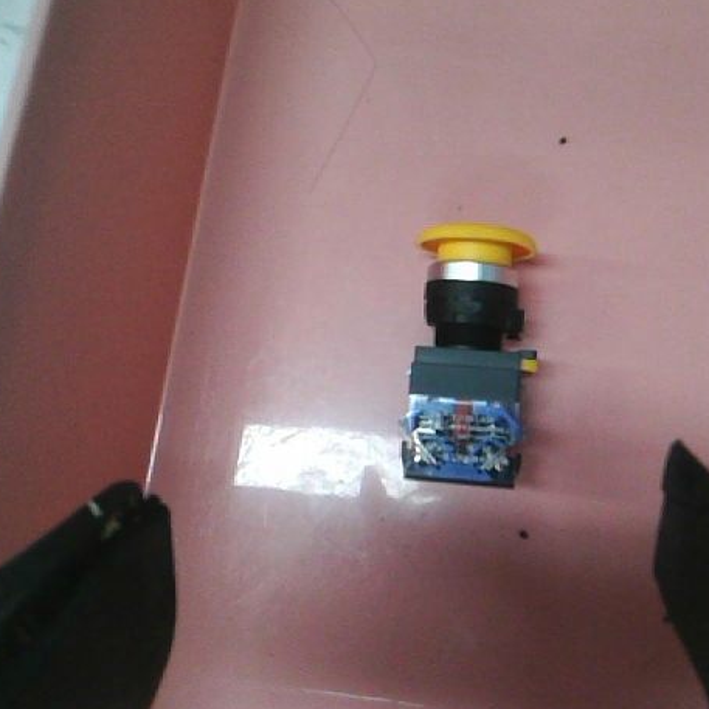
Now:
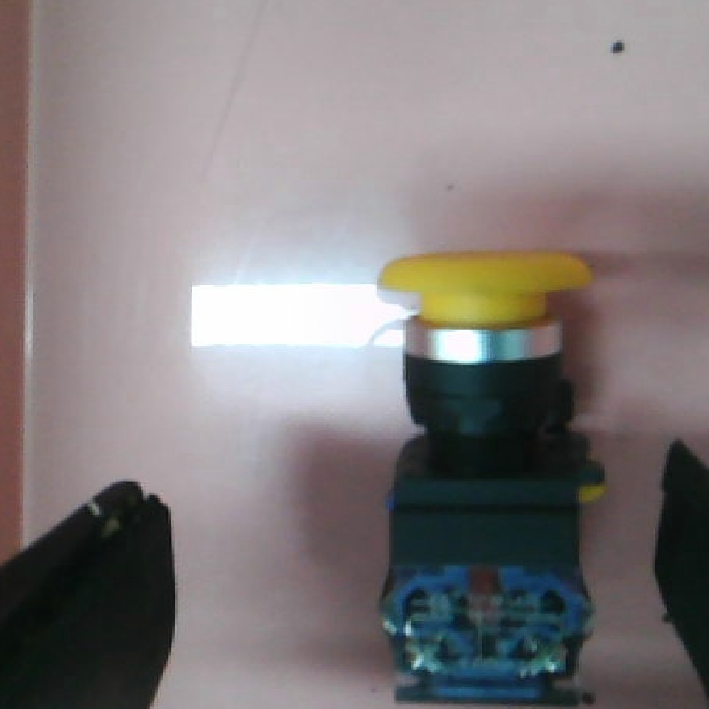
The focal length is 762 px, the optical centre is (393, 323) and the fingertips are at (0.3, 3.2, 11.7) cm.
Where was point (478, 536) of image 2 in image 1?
[461, 379]
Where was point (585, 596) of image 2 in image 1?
[521, 423]
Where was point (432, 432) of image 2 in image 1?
[438, 326]
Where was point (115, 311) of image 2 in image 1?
[246, 270]
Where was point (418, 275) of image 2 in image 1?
[438, 231]
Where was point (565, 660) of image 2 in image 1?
[508, 465]
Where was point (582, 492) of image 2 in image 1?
[524, 363]
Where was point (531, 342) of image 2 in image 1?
[502, 274]
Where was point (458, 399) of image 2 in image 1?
[457, 301]
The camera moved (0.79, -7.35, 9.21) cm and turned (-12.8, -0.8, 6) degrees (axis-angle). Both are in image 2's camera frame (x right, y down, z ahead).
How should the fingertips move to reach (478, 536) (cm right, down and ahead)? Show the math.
In image 1: (461, 379)
Lens distortion: small
Without the rotation = (461, 379) rotated by (12.8, 0.8, -6) degrees = (469, 200)
Parallax in y = 200 - 536 = -336 px
Pixels from centre = 200 - 323 = -123 px
Depth = (focal length × move down - pixels from centre × move ahead) / parallax = (762 × (-7.35) - (-123) × 9.21) / (-336) = (-5600.7 - (-1132.83)) / (-336) = -4467.87 / (-336) = 13.3 cm
Right of the camera = (x - centre x) × depth / focal length = (478 - 393) × 13.3 / 762 = 1.5 cm
Down from the camera = (y - centre y) × depth / focal length = (536 - 323) × 13.3 / 762 = 3.7 cm
From the fingertips = (right, down, depth) - fingertips = (1.5, 3.7, 13.3) - (0.3, 3.2, 11.7) = (1.2, 0.5, 1.6) cm
Is that point where the fingertips would close? maybe
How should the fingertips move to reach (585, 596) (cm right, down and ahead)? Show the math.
In image 1: (521, 423)
Lens distortion: small
Without the rotation = (521, 423) rotated by (12.8, 0.8, -6) degrees = (533, 238)
Parallax in y = 238 - 596 = -358 px
Pixels from centre = 238 - 323 = -85 px
Depth = (focal length × move down - pixels from centre × move ahead) / parallax = (762 × (-7.35) - (-85) × 9.21) / (-358) = (-5600.7 - (-782.85)) / (-358) = -4817.85 / (-358) = 13.5 cm
Right of the camera = (x - centre x) × depth / focal length = (585 - 393) × 13.5 / 762 = 3.4 cm
Down from the camera = (y - centre y) × depth / focal length = (596 - 323) × 13.5 / 762 = 4.8 cm
From the fingertips = (right, down, depth) - fingertips = (3.4, 4.8, 13.5) - (0.3, 3.2, 11.7) = (3.1, 1.6, 1.8) cm
Is that point where the fingertips would close? no
